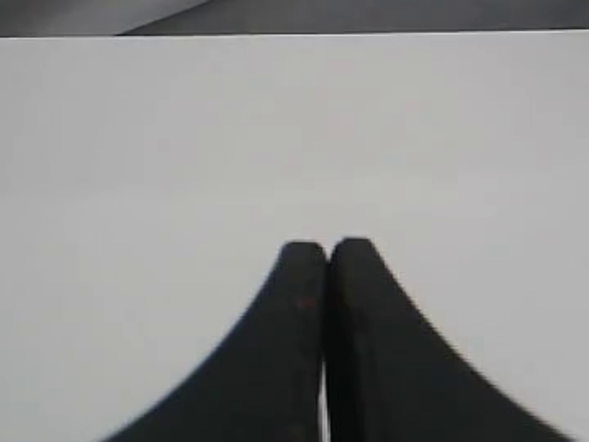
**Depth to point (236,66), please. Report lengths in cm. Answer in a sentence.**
The distance between the lens and point (236,66) is 63.9 centimetres.

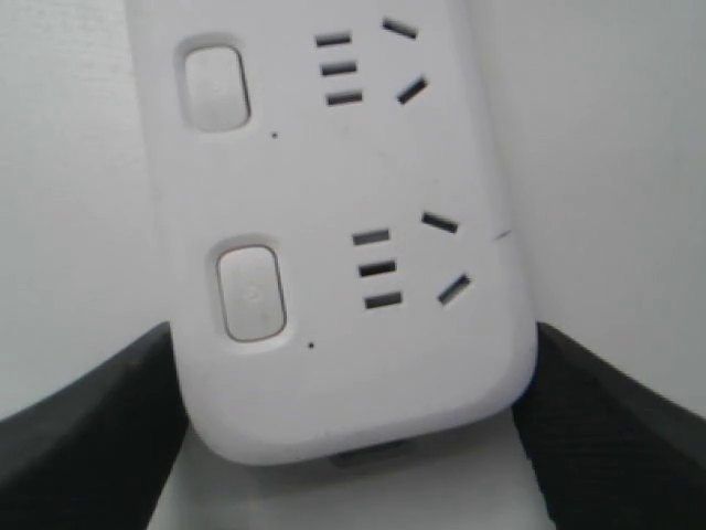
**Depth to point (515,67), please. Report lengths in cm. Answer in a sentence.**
The distance between the lens and point (515,67) is 15.1 centimetres.

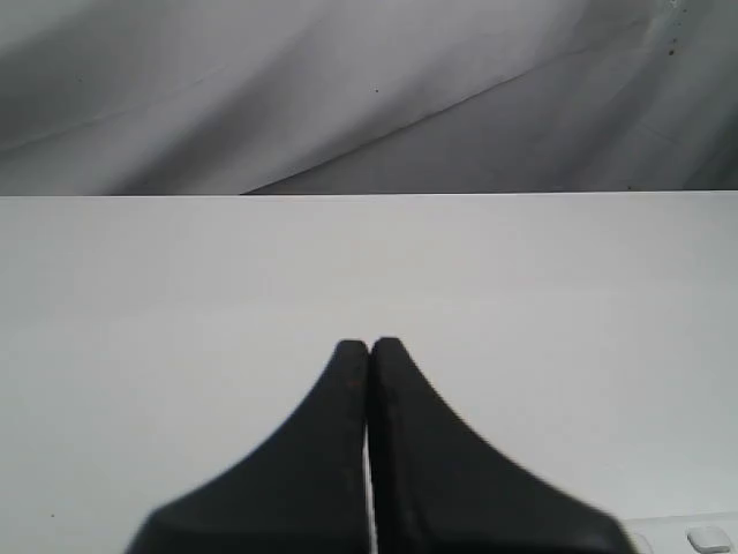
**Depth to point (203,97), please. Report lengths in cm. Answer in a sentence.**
The distance between the lens and point (203,97) is 84.1 centimetres.

